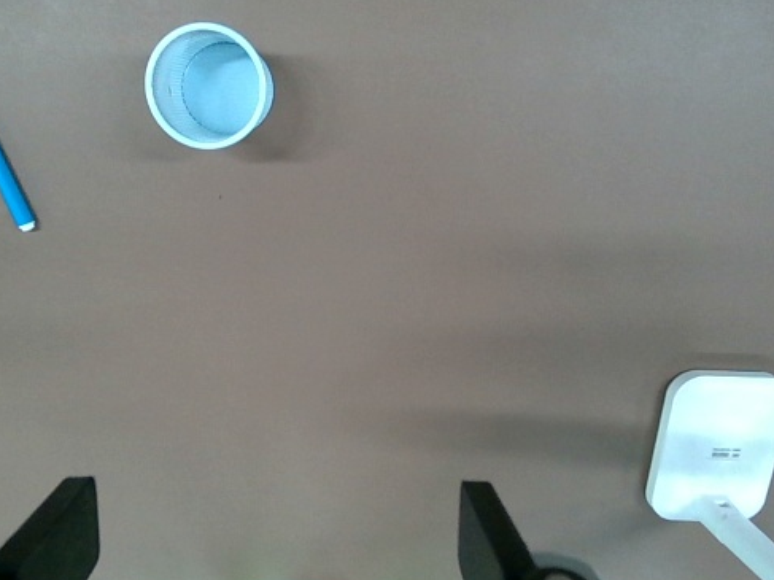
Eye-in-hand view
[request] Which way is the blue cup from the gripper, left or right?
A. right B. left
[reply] B
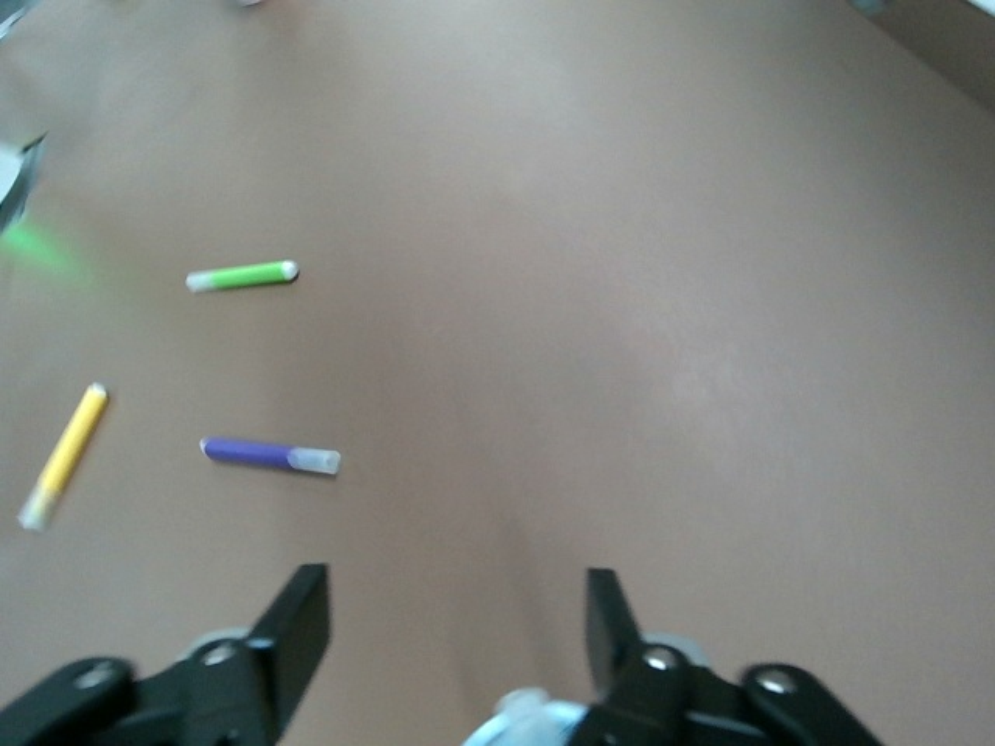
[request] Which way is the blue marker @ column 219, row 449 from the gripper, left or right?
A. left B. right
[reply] A
